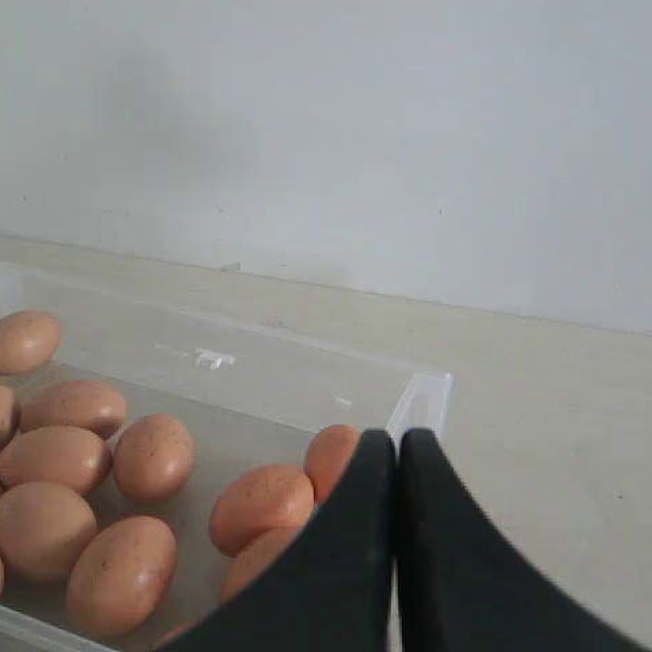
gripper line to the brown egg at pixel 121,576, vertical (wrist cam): Down by 151 millimetres.
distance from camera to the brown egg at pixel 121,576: 302 millimetres.
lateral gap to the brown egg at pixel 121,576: Left by 124 millimetres.
